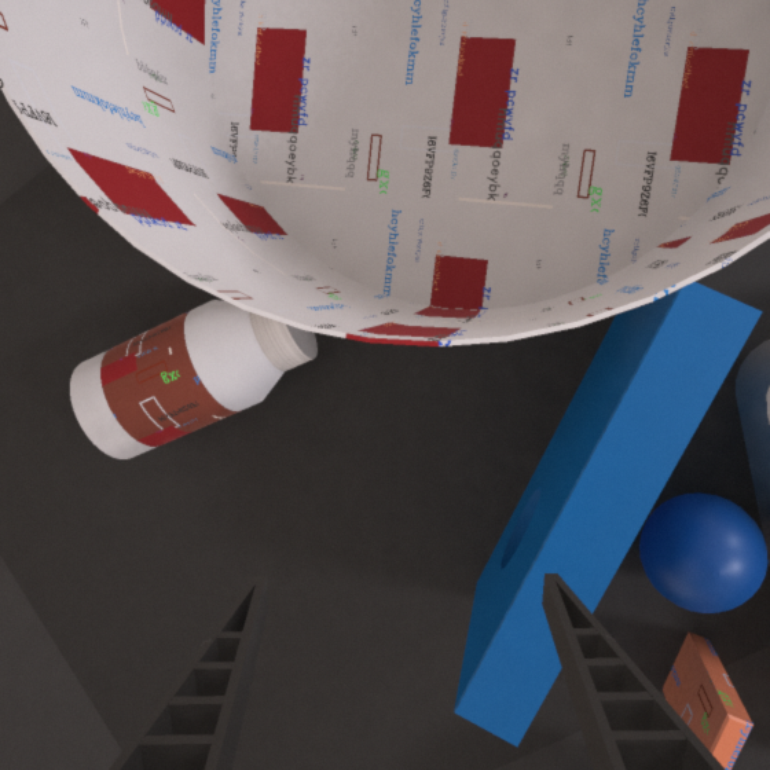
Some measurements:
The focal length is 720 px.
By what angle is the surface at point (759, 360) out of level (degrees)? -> 90
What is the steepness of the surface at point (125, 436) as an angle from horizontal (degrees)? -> 39
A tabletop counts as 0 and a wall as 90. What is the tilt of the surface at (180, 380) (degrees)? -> 8
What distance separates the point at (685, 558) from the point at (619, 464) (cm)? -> 7.7
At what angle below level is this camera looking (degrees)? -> 77
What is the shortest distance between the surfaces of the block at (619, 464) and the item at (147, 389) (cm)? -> 9.8
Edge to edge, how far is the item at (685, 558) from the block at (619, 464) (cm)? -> 2.2
